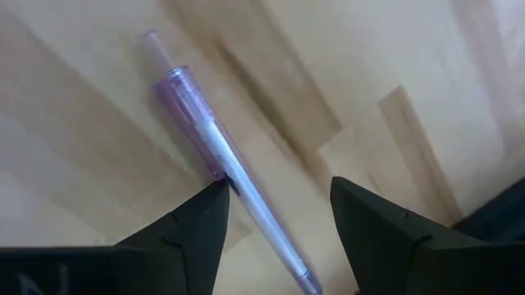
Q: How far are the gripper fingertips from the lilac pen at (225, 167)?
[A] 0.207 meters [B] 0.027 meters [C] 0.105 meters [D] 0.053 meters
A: B
